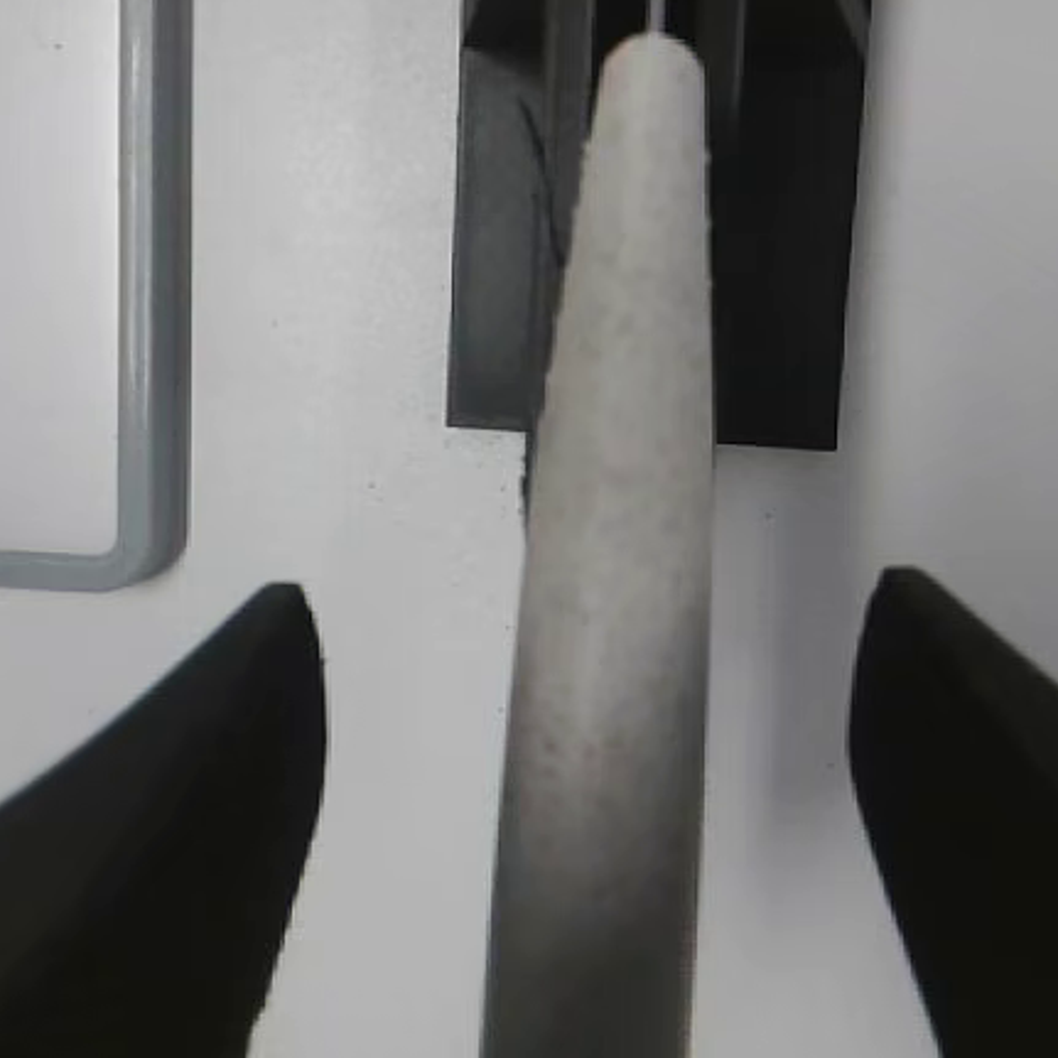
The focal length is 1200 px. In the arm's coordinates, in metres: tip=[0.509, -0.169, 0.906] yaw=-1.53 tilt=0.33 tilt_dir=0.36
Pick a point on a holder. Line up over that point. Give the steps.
Holder: at (796, 175)
Where the gripper would land: (592, 676)
Gap right in the image ~ 0.028 m
Gap up in the image ~ 0.060 m
Image right, in the arm's axes = (cos(yaw), sin(yaw)) = (cos(-1.53), sin(-1.53)) = (0.041, -0.999)
Image up, in the arm's axes = (-sin(yaw), cos(yaw)) = (0.999, 0.041)
Move = gap right * image right + gap up * image up = 0.028 * (0.041, -0.999) + 0.060 * (0.999, 0.041) = (0.061, -0.026) m
Goal = tip + move = (0.509, -0.169) + (0.061, -0.026) = (0.570, -0.195) m
Distance to move = sqrt(0.061**2 + (-0.026)**2) = 0.066 m
Lined up before moving (within 0.02 m)? 0.066 >= 0.02, so no
